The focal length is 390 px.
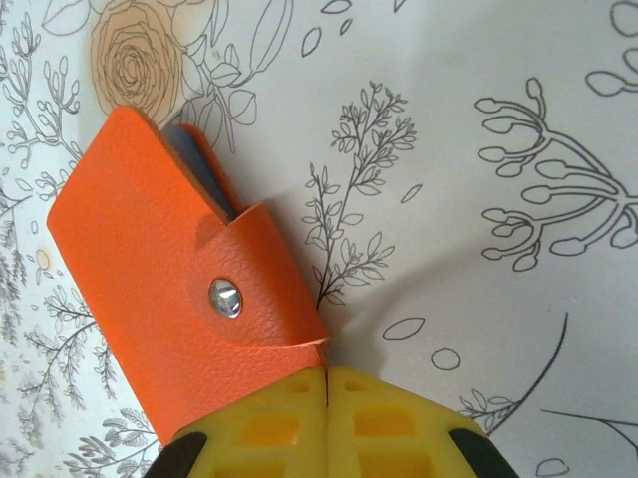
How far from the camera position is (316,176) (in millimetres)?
93

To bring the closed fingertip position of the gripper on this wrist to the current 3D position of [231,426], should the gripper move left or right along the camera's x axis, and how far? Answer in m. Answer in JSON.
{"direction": "left", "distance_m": 0.016}

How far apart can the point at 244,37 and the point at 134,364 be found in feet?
0.33

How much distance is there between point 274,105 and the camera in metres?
0.09

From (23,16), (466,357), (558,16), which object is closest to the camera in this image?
(558,16)

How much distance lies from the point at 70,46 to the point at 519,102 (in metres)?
0.13

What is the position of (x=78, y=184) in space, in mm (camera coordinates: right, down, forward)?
(-70, -16, 111)

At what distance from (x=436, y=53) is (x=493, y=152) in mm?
22

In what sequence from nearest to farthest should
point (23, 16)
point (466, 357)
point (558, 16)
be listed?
point (558, 16), point (466, 357), point (23, 16)

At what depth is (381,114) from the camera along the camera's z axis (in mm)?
82

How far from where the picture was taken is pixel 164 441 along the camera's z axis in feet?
0.40

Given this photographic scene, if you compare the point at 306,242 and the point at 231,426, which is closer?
the point at 231,426

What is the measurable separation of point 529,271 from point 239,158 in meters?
0.07

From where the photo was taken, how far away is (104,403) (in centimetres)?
16.3

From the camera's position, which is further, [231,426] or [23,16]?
[23,16]

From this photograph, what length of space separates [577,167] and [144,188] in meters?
0.10

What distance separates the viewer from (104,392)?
6.33 inches

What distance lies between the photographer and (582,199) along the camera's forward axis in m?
0.07

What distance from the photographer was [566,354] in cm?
7.5

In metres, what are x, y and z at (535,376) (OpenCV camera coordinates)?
(0.044, 0.028, 0.079)

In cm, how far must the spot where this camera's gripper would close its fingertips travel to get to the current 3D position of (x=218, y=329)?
3.0

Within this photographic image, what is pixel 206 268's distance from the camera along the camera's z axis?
92mm

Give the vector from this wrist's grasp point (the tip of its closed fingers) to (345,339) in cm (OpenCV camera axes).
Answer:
(0.5, -1.0, 0.5)

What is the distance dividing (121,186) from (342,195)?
0.06m

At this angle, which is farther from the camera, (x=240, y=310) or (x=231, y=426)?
(x=240, y=310)

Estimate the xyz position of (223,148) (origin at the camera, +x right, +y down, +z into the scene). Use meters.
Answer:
(-0.026, -0.024, 0.104)

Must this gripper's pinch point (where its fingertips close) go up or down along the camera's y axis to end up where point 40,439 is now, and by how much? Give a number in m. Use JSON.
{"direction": "down", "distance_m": 0.069}
